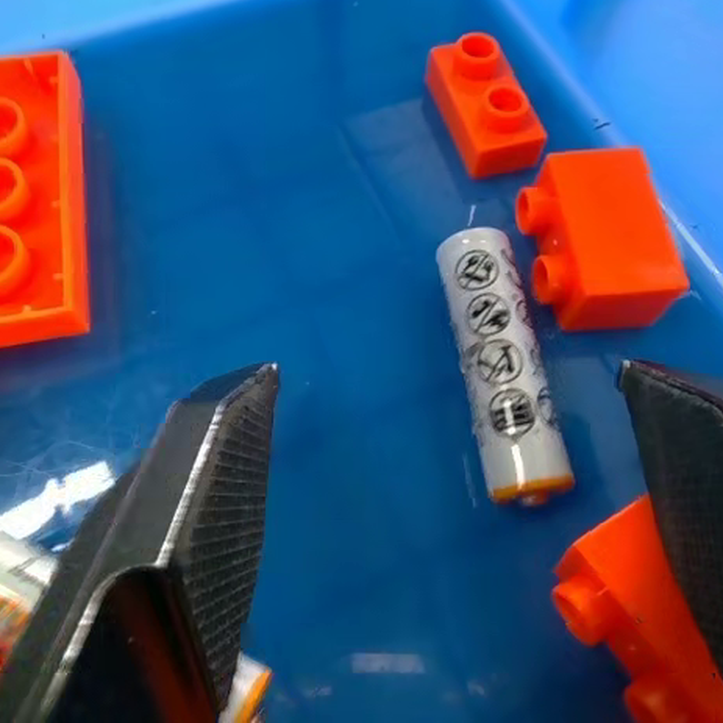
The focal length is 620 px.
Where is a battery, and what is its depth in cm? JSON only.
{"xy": [516, 425], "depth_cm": 10.2}
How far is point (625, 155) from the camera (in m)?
0.12
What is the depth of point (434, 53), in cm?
13.7
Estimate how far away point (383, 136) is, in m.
0.14
